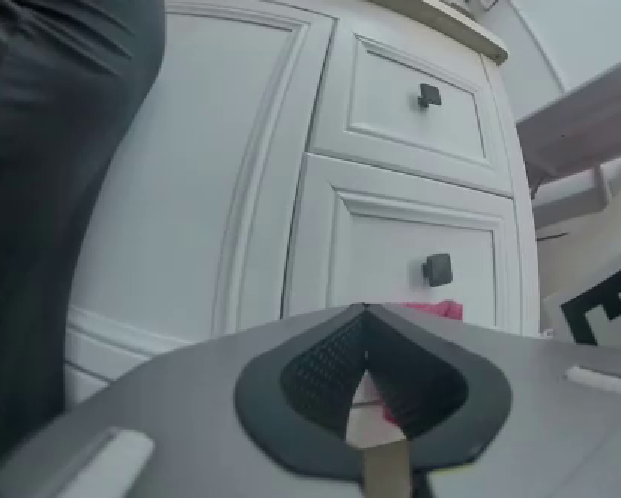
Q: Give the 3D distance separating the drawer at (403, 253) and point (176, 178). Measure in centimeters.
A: Approximately 21.3cm.
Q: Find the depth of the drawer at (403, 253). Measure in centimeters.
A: Approximately 20.4cm.
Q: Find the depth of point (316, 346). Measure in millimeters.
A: Approximately 82mm.
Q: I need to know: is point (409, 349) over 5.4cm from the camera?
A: Yep.
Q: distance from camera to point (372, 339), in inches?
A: Approximately 4.1in.
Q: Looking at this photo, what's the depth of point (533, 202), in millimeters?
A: Approximately 796mm.
